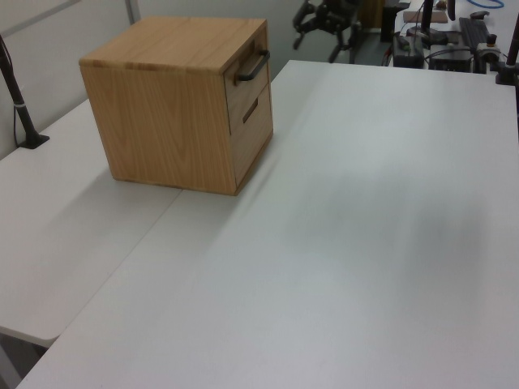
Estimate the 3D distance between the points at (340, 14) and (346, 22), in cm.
4.5
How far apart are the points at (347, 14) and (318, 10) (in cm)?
6.4
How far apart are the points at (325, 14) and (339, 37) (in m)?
0.06
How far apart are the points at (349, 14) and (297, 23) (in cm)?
11.3
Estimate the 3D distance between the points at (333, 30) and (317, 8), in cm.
6.0
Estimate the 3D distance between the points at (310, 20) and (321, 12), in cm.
3.8
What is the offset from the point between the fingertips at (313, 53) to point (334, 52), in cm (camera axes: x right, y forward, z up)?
4.8, -0.3, 0.3
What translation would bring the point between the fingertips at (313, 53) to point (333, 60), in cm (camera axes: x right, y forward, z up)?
4.7, 0.2, -1.4
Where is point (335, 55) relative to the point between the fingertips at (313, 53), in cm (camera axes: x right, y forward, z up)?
4.9, -0.6, -0.6
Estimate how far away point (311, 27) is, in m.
1.07
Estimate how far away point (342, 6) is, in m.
1.02
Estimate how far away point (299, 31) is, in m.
1.09
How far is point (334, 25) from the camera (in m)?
1.08
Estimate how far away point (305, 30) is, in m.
1.08
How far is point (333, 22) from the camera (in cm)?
107.3
